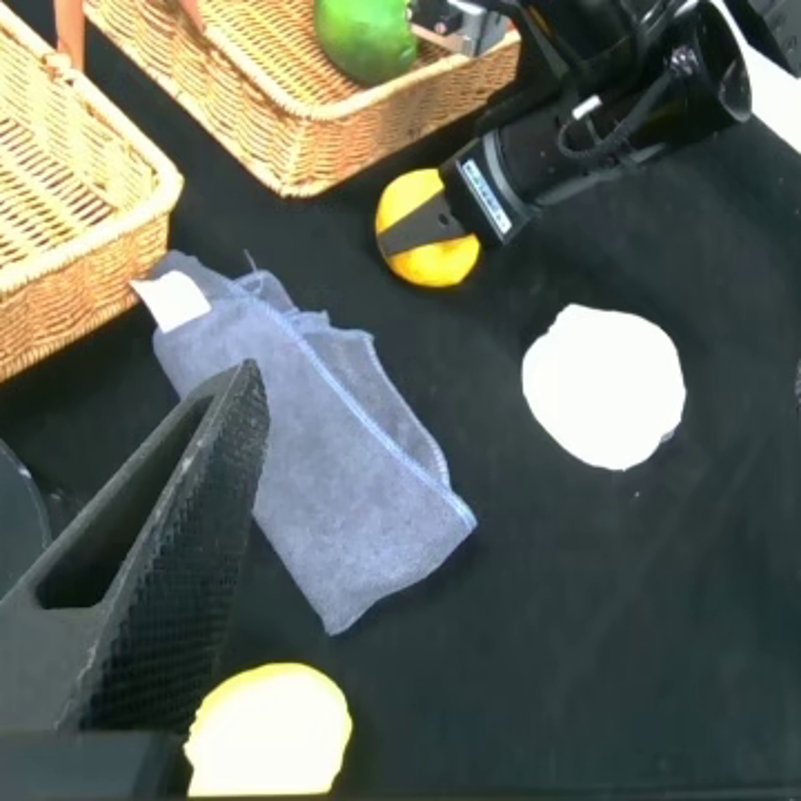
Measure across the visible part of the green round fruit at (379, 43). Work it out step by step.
Actual size ≈ 6.8 cm
Opposite edges: (319, 43), (417, 43)
Size in the image = 417 - 319 = 98 px
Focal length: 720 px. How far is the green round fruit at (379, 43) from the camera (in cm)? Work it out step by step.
Depth = focal length * actual size / size in the image = 720 * 6.8 / 98 = 50.0 cm
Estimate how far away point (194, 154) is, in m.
0.447
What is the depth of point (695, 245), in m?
0.603
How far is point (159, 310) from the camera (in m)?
0.353
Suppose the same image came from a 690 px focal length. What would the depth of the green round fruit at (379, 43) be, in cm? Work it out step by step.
Depth = focal length * actual size / size in the image = 690 * 6.8 / 98 = 47.9 cm
